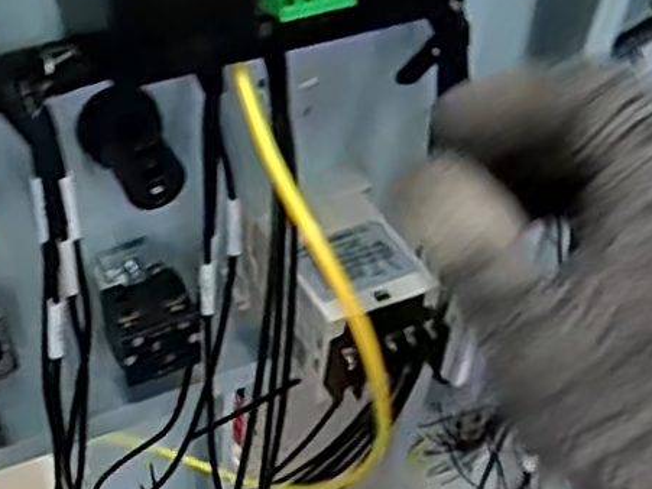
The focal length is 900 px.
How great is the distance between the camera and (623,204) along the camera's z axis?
0.237 metres

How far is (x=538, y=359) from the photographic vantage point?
229mm

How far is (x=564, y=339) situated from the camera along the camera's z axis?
227 millimetres

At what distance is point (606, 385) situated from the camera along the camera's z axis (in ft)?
0.745

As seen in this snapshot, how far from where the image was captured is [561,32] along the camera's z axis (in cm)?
38.2

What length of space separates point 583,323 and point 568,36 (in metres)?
0.186

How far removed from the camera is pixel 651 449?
229 millimetres

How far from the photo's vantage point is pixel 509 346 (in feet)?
0.759

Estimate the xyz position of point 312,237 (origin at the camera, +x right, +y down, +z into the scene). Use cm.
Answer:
(-0.4, -0.1, 24.8)

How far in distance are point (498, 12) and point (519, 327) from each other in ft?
0.560

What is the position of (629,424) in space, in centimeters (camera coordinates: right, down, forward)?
(7.1, 4.4, 22.8)

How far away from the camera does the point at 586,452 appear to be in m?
0.233

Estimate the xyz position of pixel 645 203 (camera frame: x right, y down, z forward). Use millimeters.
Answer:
(74, -9, 235)

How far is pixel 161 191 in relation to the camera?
0.282 meters
